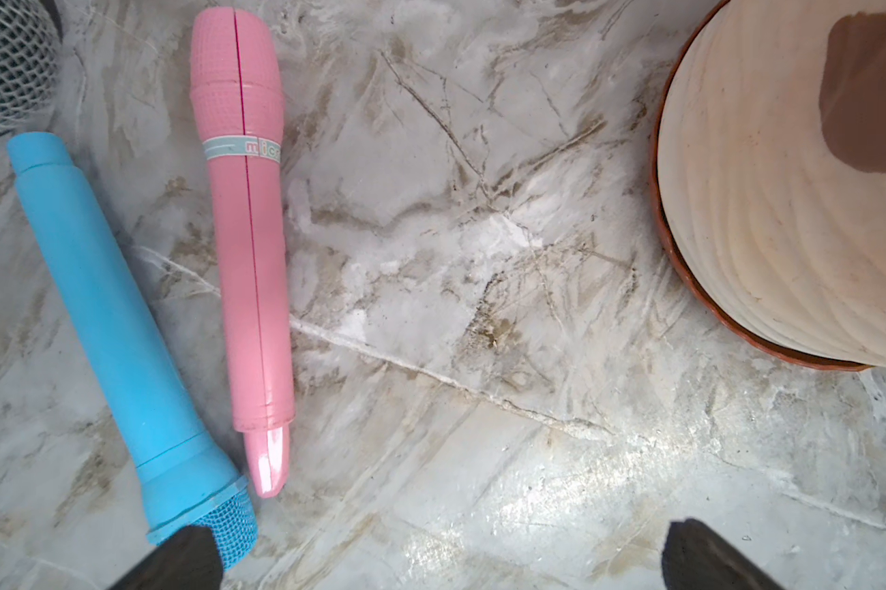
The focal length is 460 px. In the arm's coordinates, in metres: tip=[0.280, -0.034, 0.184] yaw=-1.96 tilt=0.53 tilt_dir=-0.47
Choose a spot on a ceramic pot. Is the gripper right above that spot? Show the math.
Ceramic pot: at (860, 286)
Going straight down, the gripper lands at: (430, 397)
Error right in the image: about 0.140 m
Error up in the image: about 0.053 m
Image right, in the arm's axes = (cos(yaw), sin(yaw)) = (cos(-1.96), sin(-1.96)) = (-0.379, -0.925)
Image up, in the arm's axes = (-sin(yaw), cos(yaw)) = (0.925, -0.379)
Move = error right * image right + error up * image up = 0.140 * (-0.379, -0.925) + 0.053 * (0.925, -0.379) = (-0.004, -0.150) m
New position = tip + move = (0.280, -0.034) + (-0.004, -0.150) = (0.276, -0.184) m
Distance to move = sqrt((-0.004)^2 + (-0.150)^2) = 0.150 m
Lined up (within 0.02 m)? 0.150 >= 0.02, so no
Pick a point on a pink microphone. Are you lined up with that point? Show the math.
Pink microphone: at (247, 229)
Going straight down, the gripper lands at: (430, 397)
Error right in the image: about -0.094 m
Error up in the image: about 0.087 m
Image right, in the arm's axes = (cos(yaw), sin(yaw)) = (cos(-1.96), sin(-1.96)) = (-0.379, -0.925)
Image up, in the arm's axes = (-sin(yaw), cos(yaw)) = (0.925, -0.379)
Move = error right * image right + error up * image up = -0.094 * (-0.379, -0.925) + 0.087 * (0.925, -0.379) = (0.116, 0.054) m
New position = tip + move = (0.280, -0.034) + (0.116, 0.054) = (0.396, 0.020) m
Distance to move = sqrt(0.116^2 + 0.054^2) = 0.128 m
Lined up (within 0.02 m)? 0.128 >= 0.02, so no
